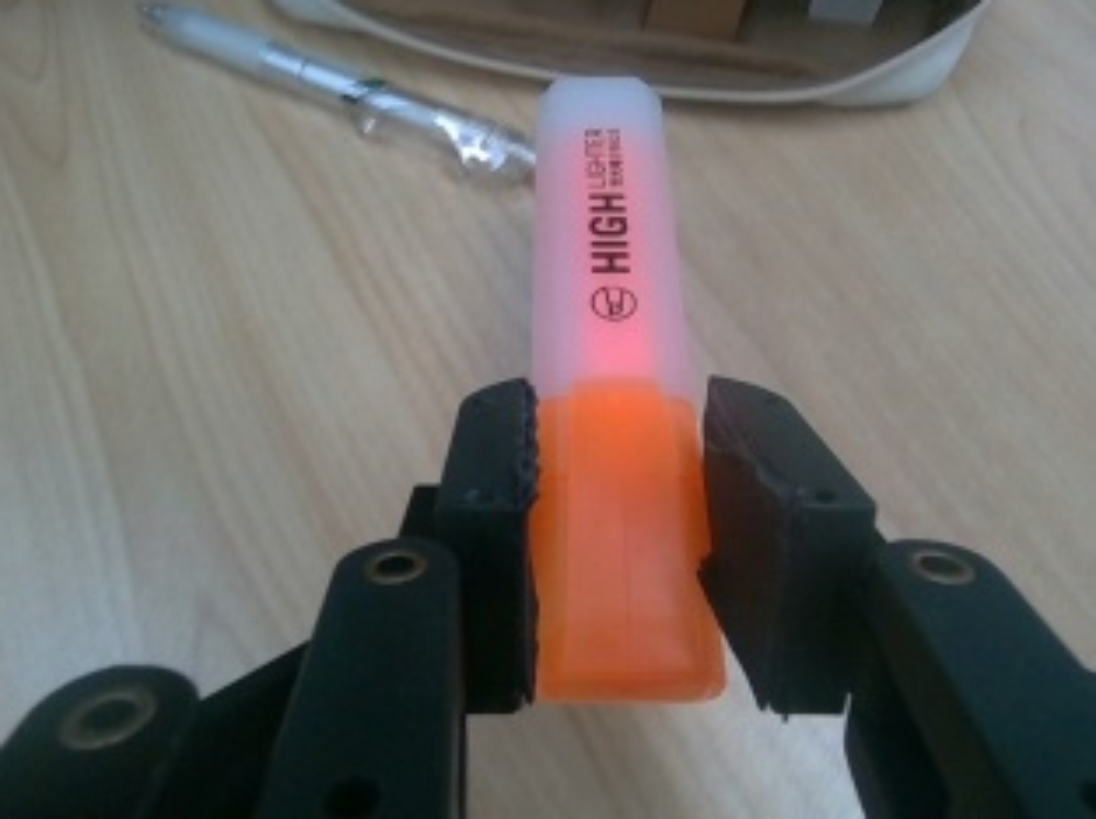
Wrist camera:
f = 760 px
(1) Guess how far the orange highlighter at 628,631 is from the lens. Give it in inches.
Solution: Seen from the camera, the orange highlighter at 628,631 lies at a depth of 3.0 inches.
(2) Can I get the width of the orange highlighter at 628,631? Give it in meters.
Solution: To fit around the orange highlighter at 628,631, the fingers should spread 0.018 meters.
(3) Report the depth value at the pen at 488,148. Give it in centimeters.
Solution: Seen from the camera, the pen at 488,148 lies at a depth of 20.0 centimeters.
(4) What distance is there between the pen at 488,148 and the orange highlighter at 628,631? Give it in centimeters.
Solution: As the crow flies, the pen at 488,148 to the orange highlighter at 628,631 is 15.5 centimeters.
